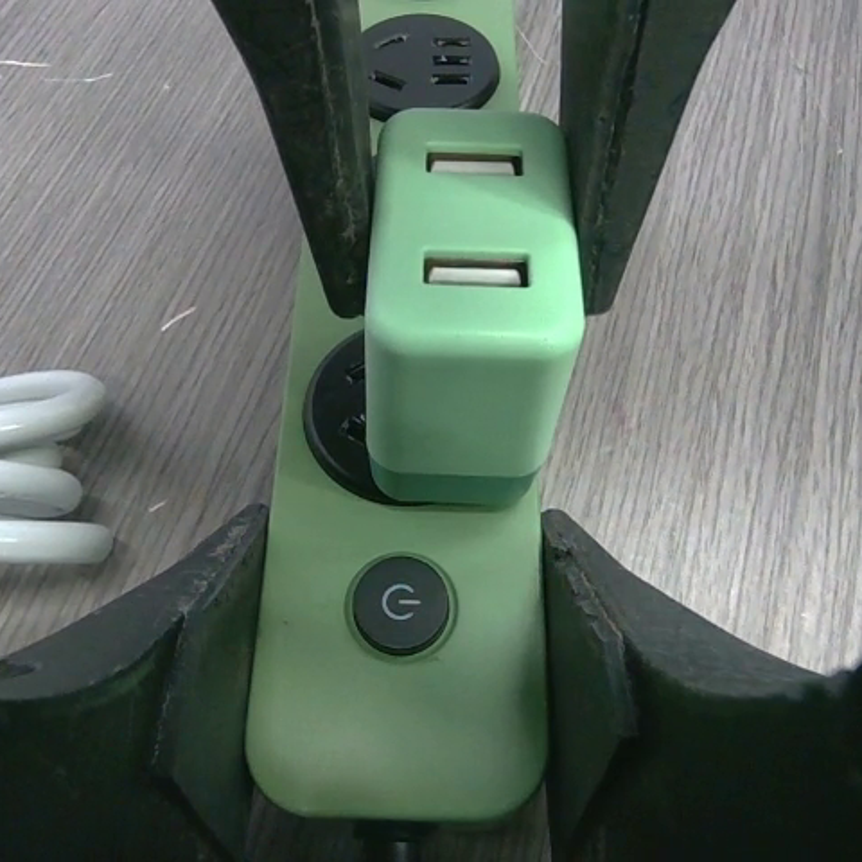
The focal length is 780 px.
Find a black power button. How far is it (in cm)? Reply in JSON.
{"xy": [403, 591], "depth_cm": 12.0}
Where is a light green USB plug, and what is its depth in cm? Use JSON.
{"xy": [476, 309], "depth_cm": 9.0}
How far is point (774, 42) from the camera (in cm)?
22.2
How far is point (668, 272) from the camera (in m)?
0.187
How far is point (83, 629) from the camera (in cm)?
8.8
